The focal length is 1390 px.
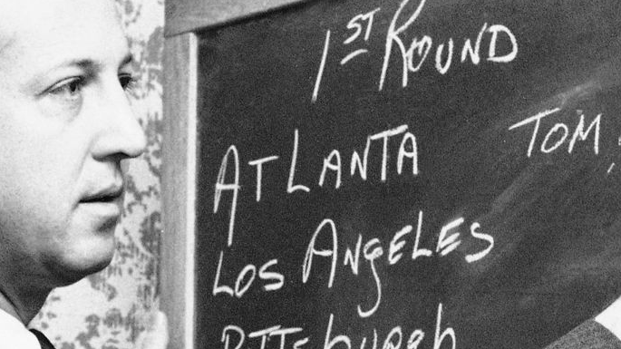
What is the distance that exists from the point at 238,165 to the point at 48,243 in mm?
377

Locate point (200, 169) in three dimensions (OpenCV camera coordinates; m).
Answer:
(-0.14, -0.01, 1.76)

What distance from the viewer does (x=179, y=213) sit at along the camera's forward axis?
176cm

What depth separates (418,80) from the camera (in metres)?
1.54

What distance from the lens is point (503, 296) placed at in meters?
1.42

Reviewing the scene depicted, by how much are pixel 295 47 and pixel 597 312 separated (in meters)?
0.54

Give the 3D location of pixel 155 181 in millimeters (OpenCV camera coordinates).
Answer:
(-221, 11, 1991)

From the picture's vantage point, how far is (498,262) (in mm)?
1425

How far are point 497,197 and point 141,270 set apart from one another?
73 centimetres

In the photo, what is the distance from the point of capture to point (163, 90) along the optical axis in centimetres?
180

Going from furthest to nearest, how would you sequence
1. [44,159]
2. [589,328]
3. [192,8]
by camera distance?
[192,8], [44,159], [589,328]

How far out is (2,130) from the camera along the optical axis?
1.37 meters

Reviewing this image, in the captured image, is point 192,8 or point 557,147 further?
point 192,8

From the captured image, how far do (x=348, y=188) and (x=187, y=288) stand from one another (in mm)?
280

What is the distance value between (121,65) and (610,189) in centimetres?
52

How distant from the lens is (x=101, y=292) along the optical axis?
2004 millimetres

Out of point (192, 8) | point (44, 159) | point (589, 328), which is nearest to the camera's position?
point (589, 328)

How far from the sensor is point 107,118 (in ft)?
4.62

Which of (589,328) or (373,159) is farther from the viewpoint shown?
(373,159)

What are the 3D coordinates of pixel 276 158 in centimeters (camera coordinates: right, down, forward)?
(-4, -2, 167)

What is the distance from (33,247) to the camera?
1.39 metres

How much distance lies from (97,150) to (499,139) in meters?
0.42

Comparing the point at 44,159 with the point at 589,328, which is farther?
the point at 44,159
